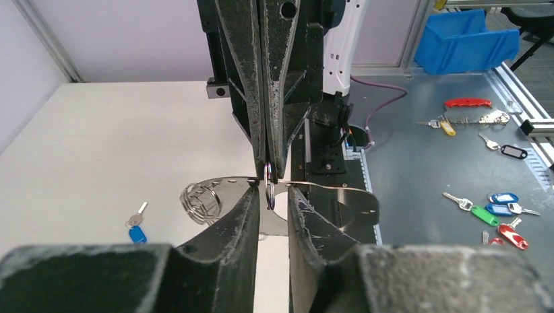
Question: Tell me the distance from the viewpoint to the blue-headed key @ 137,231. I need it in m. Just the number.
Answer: 0.542

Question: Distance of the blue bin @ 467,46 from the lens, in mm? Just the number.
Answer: 747

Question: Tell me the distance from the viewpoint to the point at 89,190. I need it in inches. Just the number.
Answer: 24.2

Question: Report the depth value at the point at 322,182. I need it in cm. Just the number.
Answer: 59.9

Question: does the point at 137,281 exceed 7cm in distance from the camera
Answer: Nope

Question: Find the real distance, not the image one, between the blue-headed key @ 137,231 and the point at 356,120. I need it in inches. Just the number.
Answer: 21.3

